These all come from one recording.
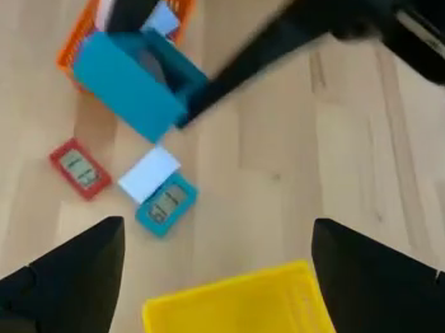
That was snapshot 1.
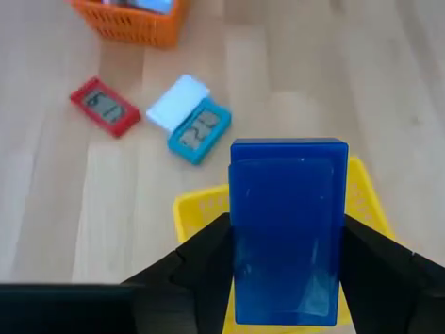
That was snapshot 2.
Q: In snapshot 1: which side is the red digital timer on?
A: left
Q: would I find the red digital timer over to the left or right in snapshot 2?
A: left
